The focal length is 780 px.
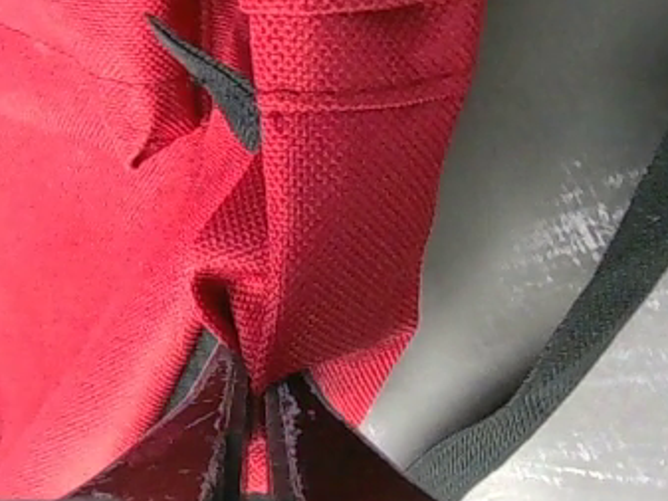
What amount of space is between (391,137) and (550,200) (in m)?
0.05

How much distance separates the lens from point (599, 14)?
0.13m

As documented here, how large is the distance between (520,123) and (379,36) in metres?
0.05

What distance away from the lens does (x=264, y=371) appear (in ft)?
0.42

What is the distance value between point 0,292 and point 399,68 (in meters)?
0.20

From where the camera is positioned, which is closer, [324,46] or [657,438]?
[324,46]

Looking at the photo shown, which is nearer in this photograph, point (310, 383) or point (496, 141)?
point (310, 383)

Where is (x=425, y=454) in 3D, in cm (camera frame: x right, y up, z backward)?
(2.5, -5.8, -22.2)

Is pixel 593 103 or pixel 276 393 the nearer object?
pixel 276 393

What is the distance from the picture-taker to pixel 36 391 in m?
0.27

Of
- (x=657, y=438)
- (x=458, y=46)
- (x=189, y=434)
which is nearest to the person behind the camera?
(x=189, y=434)

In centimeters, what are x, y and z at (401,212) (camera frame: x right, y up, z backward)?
(1.1, 0.6, -12.7)

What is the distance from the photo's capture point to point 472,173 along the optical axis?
0.16 metres

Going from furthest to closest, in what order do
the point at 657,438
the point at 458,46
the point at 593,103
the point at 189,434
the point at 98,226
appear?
the point at 98,226 → the point at 657,438 → the point at 593,103 → the point at 458,46 → the point at 189,434

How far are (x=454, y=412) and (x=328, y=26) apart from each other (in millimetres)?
134

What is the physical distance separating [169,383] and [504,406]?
78mm

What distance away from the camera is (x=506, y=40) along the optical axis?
0.471ft

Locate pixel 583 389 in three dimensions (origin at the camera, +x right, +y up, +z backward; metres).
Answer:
(0.055, -0.031, -0.177)

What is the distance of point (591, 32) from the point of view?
133 mm

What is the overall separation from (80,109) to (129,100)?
2.5 cm

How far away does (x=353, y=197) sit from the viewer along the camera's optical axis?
119 mm

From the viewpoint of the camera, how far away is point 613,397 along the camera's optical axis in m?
0.17

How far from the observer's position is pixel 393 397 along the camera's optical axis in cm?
22.5
